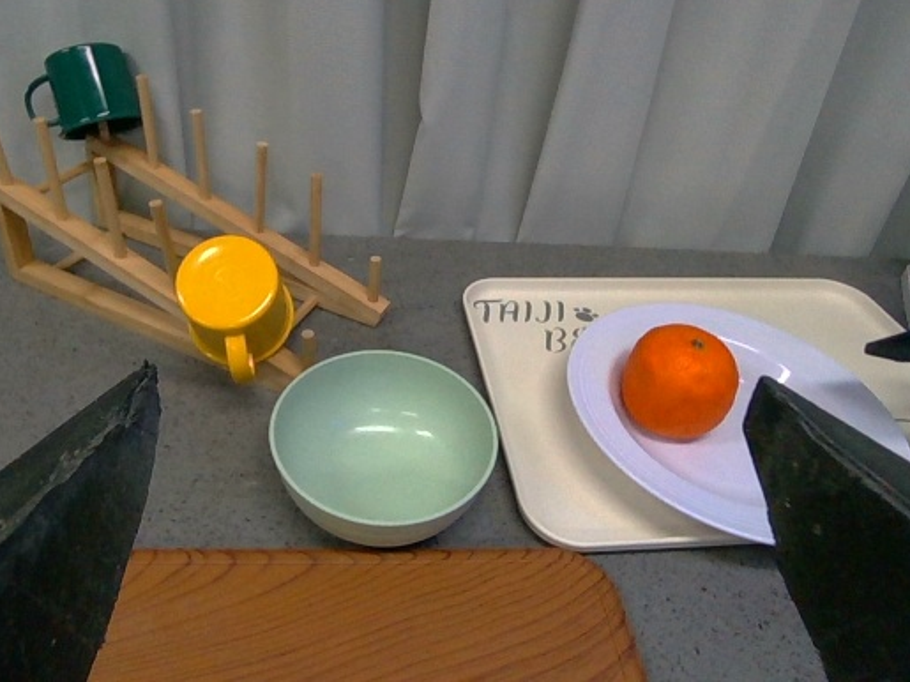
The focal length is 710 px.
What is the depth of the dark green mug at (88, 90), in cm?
66.4
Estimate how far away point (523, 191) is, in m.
0.701
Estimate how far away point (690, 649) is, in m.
0.371
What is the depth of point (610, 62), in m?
0.611
